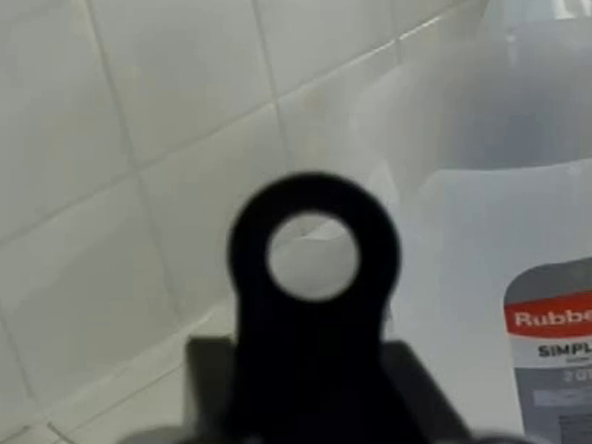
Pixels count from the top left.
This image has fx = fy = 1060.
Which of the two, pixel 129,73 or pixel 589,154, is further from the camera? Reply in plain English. I think pixel 129,73.
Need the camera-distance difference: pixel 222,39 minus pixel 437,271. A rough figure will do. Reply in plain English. Around 30 cm deeper.
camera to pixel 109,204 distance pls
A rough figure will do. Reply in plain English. Maybe 63 cm.
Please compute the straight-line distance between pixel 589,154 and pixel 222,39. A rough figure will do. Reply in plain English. It's about 28 cm.
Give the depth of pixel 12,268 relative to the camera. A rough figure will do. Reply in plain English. Somewhere near 59 cm.
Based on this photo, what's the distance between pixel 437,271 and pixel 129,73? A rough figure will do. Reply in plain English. Close to 32 cm.
